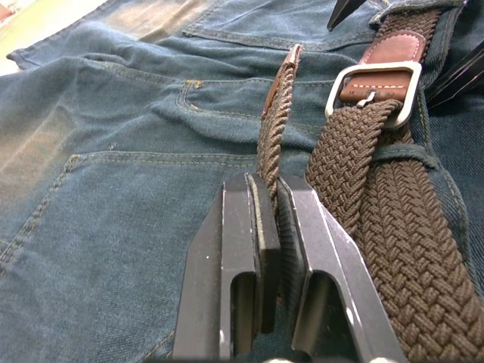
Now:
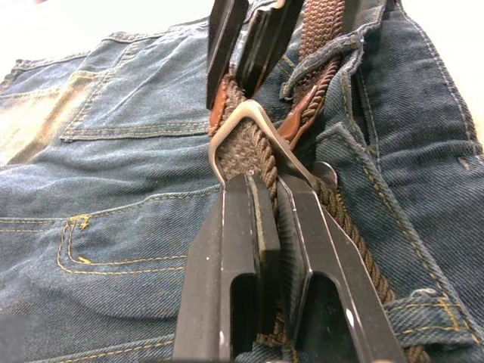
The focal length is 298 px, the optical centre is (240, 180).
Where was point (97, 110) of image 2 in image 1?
[215, 18]
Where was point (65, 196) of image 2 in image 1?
[185, 65]
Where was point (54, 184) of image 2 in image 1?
[177, 56]
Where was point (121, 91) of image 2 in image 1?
[238, 9]
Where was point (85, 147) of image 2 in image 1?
[202, 42]
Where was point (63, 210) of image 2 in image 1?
[181, 75]
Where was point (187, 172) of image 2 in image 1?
hidden
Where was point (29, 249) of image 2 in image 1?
[153, 93]
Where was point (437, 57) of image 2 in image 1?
out of view
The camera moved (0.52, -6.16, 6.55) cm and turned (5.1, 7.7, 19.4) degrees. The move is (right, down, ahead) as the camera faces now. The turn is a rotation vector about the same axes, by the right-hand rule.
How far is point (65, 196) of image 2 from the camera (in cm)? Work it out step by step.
Same point in image 1: (185, 65)
Lens distortion: small
Without the rotation = (185, 65) rotated by (-5.1, -7.7, -19.4) degrees = (113, 122)
Shift in y = 122 − 196 = -74 px
Pixels from centre = 122 − 180 = -58 px
Depth = (focal length × move down − pixels from centre × move ahead) ÷ shift = (298 × (-6.16) − (-58) × 6.55) ÷ (-74) = (-1835.68 − (-379.9)) ÷ (-74) = -1455.78 ÷ (-74) = 19.7 cm
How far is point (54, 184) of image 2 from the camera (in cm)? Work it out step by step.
Same point in image 1: (177, 56)
Lens distortion: small
Without the rotation = (177, 56) rotated by (-5.1, -7.7, -19.4) degrees = (102, 115)
Shift in y = 115 − 184 = -69 px
Pixels from centre = 115 − 180 = -65 px
Depth = (focal length × move down − pixels from centre × move ahead) ÷ shift = (298 × (-6.16) − (-65) × 6.55) ÷ (-69) = (-1835.68 − (-425.75)) ÷ (-69) = -1409.93 ÷ (-69) = 20.4 cm
